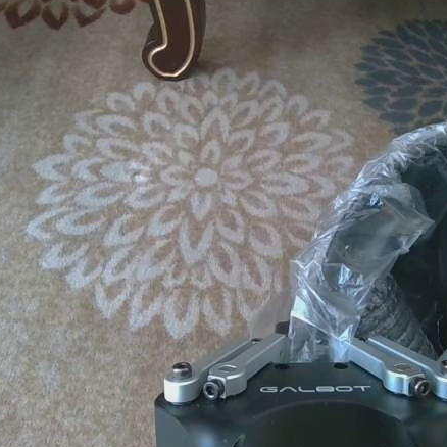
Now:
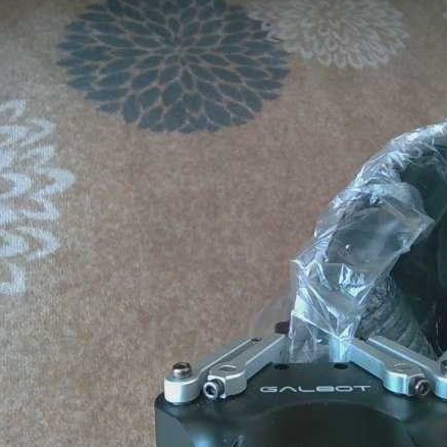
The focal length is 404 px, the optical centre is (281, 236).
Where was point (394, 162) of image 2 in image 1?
moved
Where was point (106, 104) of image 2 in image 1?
[397, 127]
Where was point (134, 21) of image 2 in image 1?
[420, 51]
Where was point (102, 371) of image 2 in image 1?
hidden
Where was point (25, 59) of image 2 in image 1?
[329, 74]
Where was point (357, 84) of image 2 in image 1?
out of view
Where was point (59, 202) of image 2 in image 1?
hidden
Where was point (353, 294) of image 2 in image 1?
moved
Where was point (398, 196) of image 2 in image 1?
moved
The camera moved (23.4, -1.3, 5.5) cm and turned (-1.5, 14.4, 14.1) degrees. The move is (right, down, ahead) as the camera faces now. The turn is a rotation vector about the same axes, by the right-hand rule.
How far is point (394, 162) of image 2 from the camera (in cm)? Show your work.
In image 1: it moved, so can't triangulate
Depth ≈ 17.9 cm
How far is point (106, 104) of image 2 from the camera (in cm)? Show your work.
In image 1: (397, 127)
Lens distortion: small
Without the rotation = (397, 127) rotated by (1.5, -14.4, -14.1) degrees = (264, 107)
Disparity in x = 264 − 106 = 158 px
Pixels from centre = 264 − 281 = -17 px
Depth = (focal length × move right − pixels from centre × move ahead) ÷ disparity = (404 × 23.4 − (-17) × 5.5) ÷ 158 = (9453.6 − (-93.5)) ÷ 158 = 9547.1 ÷ 158 = 60.4 cm
